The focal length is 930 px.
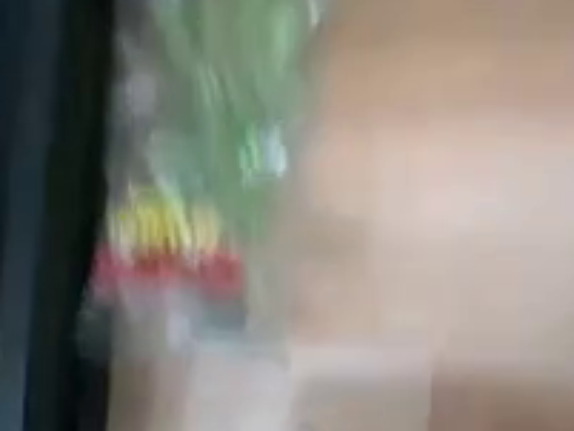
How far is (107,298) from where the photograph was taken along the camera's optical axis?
0.144 meters

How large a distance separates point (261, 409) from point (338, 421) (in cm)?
1.2

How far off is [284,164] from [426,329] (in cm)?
3.1

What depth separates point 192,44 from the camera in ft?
0.466

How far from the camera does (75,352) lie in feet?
0.469

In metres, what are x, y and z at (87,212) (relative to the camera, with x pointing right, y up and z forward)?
(-0.031, 0.001, 0.143)

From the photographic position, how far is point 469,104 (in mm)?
127

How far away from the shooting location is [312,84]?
13.6cm

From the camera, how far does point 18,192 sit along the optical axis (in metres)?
0.137

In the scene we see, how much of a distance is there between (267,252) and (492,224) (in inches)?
1.23

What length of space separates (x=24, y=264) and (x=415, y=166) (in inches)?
2.27

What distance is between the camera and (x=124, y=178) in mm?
143

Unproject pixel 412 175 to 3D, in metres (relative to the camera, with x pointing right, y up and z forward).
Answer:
(0.016, 0.005, 0.128)

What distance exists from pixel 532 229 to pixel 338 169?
2.7cm

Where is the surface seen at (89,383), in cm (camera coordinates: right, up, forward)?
(-3.1, -2.7, 14.4)

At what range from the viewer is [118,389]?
0.470 ft

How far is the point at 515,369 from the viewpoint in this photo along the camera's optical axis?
0.119 meters

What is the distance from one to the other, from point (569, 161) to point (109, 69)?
0.068 m
